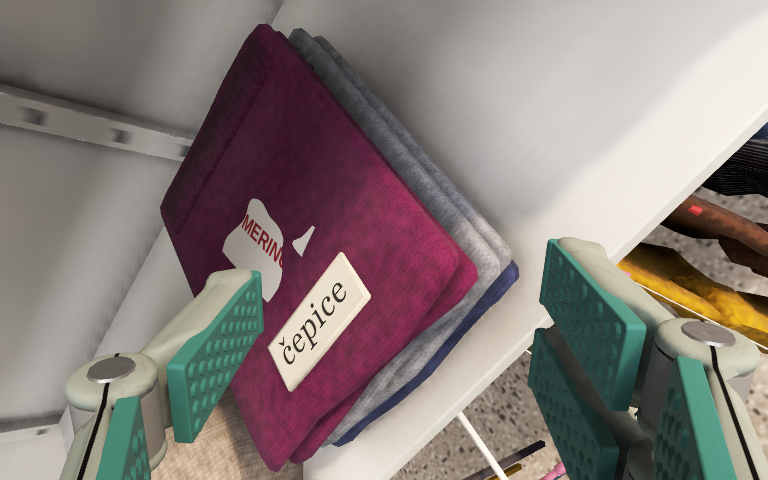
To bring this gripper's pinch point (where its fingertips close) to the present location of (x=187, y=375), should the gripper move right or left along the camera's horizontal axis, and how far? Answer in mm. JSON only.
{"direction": "left", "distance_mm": 41}

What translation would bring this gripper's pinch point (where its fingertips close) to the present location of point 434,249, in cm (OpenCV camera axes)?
(1.7, -1.9, 7.6)

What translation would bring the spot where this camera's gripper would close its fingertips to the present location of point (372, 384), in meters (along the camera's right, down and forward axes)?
(-0.009, 0.047, 0.119)

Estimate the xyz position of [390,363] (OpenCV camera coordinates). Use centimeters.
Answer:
(0.3, 5.8, 24.2)

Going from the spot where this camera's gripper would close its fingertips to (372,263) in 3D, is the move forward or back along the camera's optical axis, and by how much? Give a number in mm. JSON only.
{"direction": "forward", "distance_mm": 94}

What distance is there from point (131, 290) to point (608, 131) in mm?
477

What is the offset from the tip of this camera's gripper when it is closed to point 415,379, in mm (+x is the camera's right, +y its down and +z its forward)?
(13, 51, 146)

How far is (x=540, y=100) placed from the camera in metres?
0.253

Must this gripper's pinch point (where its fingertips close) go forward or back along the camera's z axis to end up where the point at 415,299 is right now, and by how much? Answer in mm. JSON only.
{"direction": "forward", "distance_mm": 78}

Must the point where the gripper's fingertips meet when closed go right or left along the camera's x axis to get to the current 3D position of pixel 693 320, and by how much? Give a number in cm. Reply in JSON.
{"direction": "right", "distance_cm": 5.0}

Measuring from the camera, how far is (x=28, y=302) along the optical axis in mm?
494

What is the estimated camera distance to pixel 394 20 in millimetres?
321

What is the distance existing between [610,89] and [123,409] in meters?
0.228

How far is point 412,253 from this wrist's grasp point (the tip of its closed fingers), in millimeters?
83

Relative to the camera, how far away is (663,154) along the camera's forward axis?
215 mm

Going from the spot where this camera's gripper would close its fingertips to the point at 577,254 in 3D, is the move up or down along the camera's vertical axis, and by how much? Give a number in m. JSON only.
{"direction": "up", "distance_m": 0.020}

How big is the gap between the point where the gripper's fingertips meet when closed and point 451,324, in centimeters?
11.6

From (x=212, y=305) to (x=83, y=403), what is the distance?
0.036 m

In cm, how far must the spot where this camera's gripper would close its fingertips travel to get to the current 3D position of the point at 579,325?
4.3

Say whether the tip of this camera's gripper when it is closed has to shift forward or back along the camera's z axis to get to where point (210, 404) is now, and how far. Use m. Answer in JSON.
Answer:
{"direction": "back", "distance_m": 0.019}
